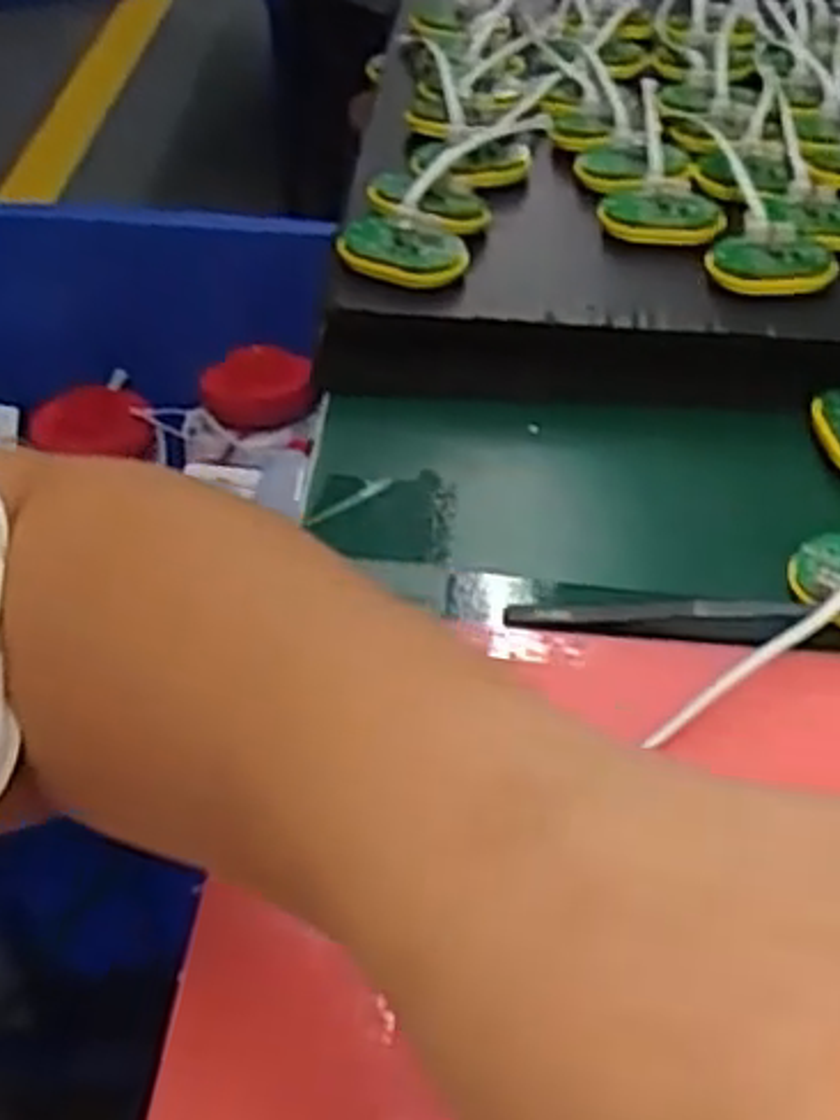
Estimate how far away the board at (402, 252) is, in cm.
54.6
